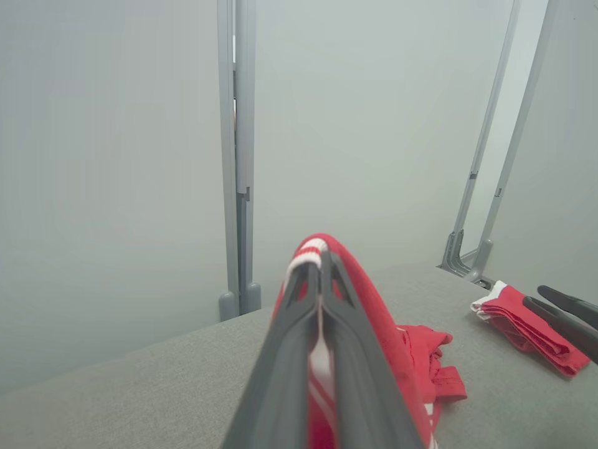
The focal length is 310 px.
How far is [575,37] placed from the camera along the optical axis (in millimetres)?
852

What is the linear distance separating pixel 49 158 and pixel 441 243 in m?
1.305

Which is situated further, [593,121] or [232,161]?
[593,121]

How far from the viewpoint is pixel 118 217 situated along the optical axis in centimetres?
59.8

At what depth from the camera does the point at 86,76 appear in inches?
20.05

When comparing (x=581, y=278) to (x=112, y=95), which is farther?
(x=581, y=278)

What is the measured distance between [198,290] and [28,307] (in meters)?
0.303

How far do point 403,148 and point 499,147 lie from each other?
0.466 metres

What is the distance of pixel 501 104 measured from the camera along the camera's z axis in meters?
1.096

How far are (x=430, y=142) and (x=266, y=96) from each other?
0.623m

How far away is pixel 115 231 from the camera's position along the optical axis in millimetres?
600

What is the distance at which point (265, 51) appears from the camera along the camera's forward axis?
65.1 centimetres

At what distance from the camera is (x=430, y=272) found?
26.78 inches

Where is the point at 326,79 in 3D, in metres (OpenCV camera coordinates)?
(0.066, -0.347, 0.743)

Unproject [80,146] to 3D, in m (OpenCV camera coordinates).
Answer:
(-0.360, -0.129, 0.533)

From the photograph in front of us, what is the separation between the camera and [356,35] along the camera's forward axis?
0.745 m

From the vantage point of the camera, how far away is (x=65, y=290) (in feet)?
1.911

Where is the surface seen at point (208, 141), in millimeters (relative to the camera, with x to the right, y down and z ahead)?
(-181, -169, 646)

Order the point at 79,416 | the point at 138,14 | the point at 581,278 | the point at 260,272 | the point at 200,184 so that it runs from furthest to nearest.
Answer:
the point at 581,278 → the point at 260,272 → the point at 200,184 → the point at 138,14 → the point at 79,416

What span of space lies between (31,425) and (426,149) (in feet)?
3.659

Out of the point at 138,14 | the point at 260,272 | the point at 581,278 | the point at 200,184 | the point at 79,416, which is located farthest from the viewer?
the point at 581,278

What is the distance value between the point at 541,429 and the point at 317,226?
25.55 inches
